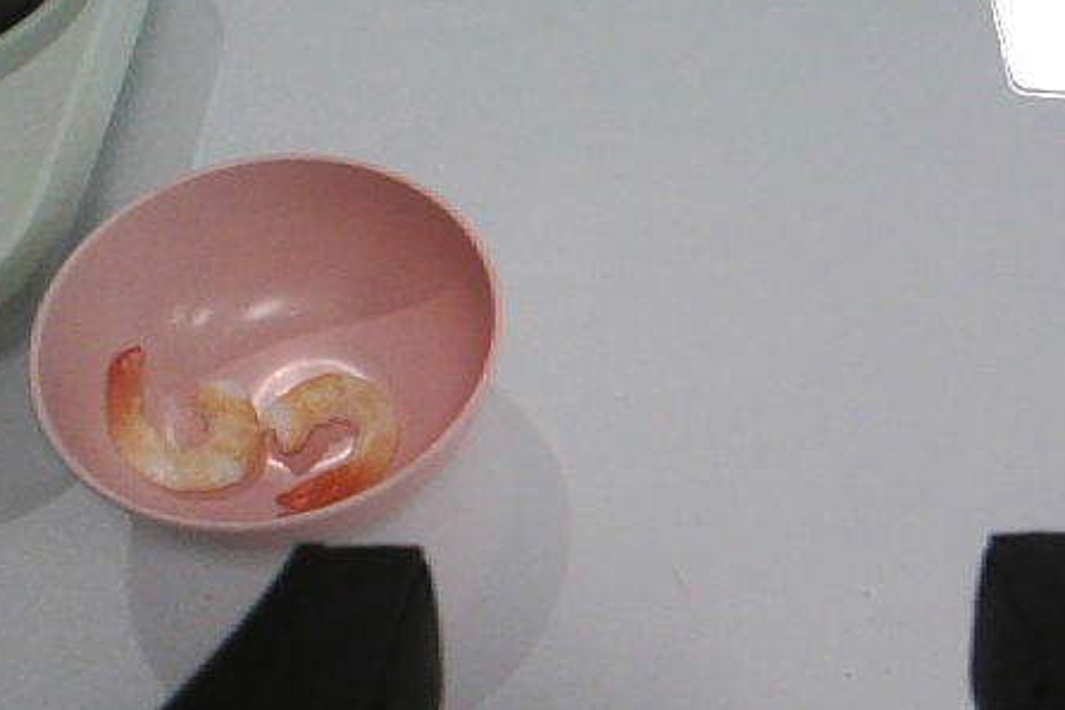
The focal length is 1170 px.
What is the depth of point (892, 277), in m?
0.459
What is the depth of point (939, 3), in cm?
55.1
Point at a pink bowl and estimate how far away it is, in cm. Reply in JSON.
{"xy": [265, 275], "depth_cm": 40.0}
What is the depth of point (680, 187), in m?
0.473
